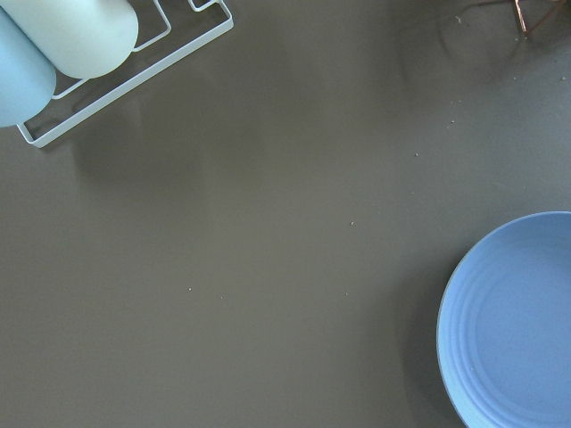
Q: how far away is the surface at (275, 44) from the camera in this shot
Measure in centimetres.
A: 41 cm
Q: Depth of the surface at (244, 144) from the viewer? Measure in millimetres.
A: 394 mm
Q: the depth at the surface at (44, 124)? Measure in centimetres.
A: 40 cm
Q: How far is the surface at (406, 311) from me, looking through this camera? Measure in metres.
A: 0.38 m
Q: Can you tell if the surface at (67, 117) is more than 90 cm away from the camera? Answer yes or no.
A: no
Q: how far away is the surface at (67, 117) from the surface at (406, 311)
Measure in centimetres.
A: 37 cm
